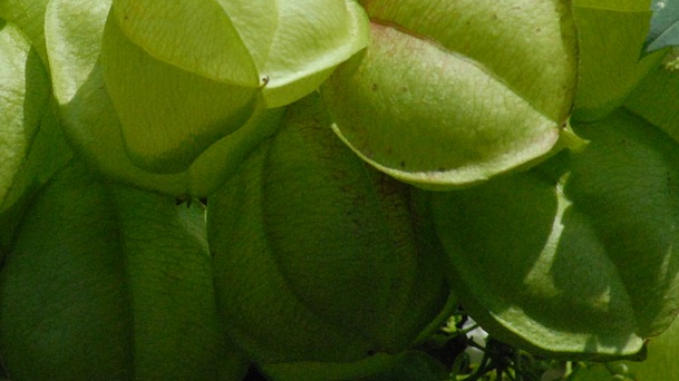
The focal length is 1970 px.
Depth of the green seed pod at (x=321, y=252) from the viewer (centimeters)? Format: JSON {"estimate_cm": 30.9}
Is the breadth of the green seed pod at (x=321, y=252) smaller than 8.6 cm? Format: JSON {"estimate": true}
What depth does the camera see the inflated papery pod at (x=581, y=242) at (centimeters)? Format: JSON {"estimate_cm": 30.7}
